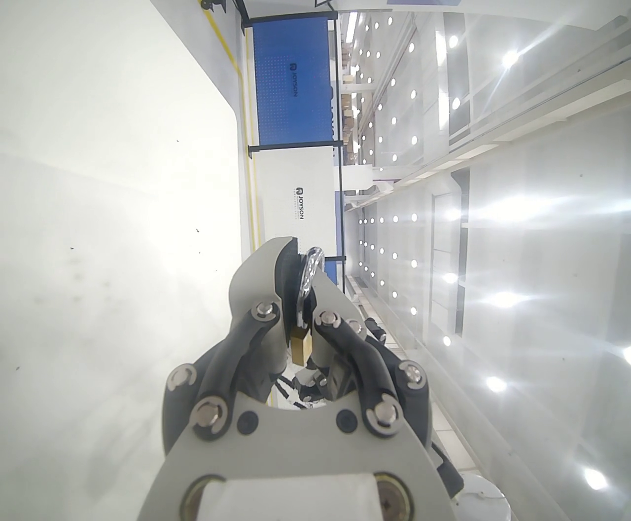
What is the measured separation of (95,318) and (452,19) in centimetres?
678.7

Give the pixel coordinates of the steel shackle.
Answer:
(310, 277)

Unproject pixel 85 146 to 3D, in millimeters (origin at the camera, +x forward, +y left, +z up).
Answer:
(187, 188, 97)

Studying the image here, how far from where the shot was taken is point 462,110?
4.29 meters

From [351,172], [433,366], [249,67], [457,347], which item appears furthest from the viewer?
[351,172]

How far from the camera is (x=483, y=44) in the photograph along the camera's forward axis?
3513 millimetres

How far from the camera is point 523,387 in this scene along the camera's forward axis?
10.981ft

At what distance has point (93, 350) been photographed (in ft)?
0.64

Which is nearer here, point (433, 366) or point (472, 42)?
point (472, 42)

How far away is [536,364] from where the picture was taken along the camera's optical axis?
3190 millimetres

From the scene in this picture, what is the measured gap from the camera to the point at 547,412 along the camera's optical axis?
9.640 ft

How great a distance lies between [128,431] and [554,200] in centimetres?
457.3

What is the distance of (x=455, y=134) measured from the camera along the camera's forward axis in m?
4.39

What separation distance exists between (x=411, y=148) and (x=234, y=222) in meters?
6.52

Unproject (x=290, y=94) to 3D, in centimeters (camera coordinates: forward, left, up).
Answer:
(283.7, 20.0, 204.4)

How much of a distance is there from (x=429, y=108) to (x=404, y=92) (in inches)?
46.78

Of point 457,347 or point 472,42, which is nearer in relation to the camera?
point 472,42

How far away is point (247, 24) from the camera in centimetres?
268.0
